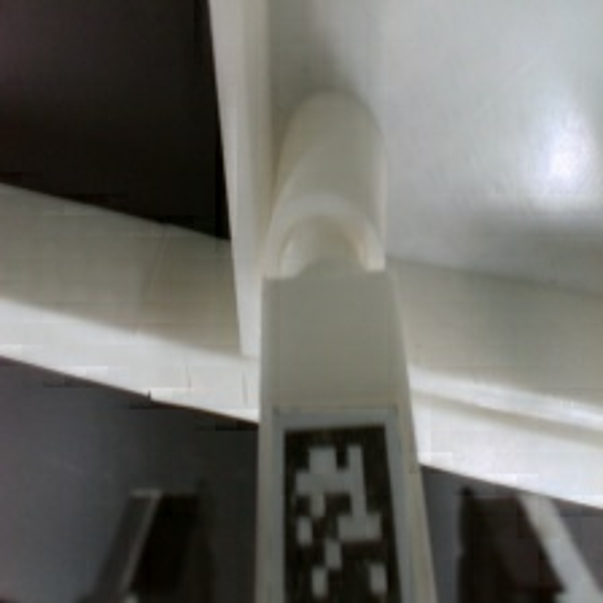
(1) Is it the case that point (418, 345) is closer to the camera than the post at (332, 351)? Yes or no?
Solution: no
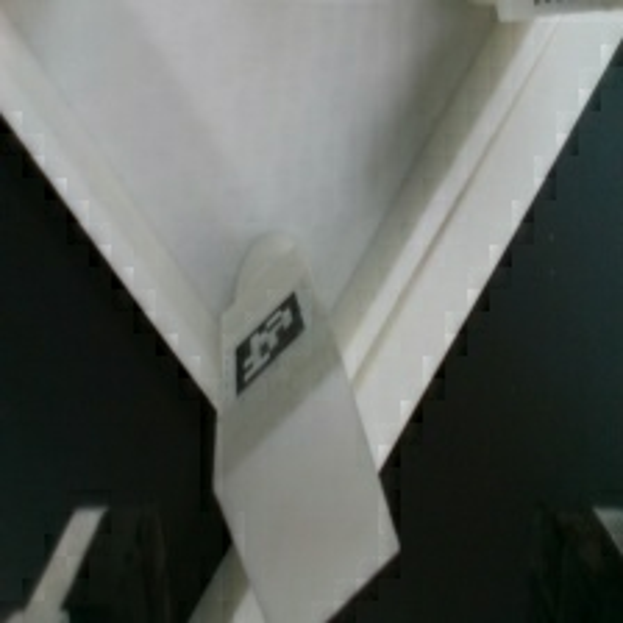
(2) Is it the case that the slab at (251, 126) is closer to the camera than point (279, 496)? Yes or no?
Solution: no
